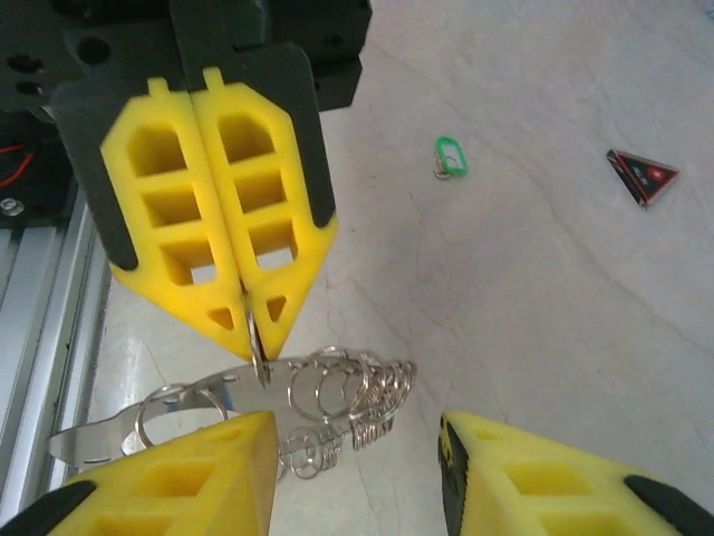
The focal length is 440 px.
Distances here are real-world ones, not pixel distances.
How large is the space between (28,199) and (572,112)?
49.7 cm

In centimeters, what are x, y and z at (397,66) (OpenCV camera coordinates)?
(4.9, -21.5, 46.3)

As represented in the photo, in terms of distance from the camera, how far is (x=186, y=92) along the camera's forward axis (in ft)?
0.293

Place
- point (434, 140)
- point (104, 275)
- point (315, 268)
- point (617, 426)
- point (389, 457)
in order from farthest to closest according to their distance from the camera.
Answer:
point (434, 140) > point (104, 275) > point (617, 426) > point (389, 457) > point (315, 268)

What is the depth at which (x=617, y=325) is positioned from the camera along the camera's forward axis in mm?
322

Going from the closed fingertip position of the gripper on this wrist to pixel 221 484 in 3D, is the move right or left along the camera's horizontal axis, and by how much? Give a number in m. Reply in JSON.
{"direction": "left", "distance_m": 0.021}

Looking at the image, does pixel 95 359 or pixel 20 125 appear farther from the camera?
pixel 20 125

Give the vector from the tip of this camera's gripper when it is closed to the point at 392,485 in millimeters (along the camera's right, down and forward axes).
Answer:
(22, 90, 160)

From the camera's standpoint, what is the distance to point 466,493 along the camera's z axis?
0.073m

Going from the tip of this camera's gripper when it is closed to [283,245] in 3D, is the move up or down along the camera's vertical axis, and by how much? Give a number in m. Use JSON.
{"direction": "up", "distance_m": 0.041}

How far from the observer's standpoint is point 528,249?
35.1 centimetres

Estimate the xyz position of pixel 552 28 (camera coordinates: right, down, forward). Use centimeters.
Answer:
(24.7, -29.6, 53.4)

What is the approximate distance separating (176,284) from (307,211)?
0.108 feet

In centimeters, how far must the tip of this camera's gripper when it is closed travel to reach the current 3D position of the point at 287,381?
2.8

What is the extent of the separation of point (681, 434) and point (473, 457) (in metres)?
0.300

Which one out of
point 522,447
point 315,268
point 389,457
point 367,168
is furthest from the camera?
point 367,168

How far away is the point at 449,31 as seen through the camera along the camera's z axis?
0.507 meters

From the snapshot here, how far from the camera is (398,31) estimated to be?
49.8 centimetres

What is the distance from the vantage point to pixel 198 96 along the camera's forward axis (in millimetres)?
90

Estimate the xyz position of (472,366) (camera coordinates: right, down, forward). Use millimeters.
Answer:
(81, 66, 295)

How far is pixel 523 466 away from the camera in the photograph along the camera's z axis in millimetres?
71

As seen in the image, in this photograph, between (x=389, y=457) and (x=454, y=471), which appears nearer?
(x=454, y=471)

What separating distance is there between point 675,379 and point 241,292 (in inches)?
13.09

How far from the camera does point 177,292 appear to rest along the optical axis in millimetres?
96

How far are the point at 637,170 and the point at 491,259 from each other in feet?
0.609

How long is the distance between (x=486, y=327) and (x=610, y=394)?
9.2cm
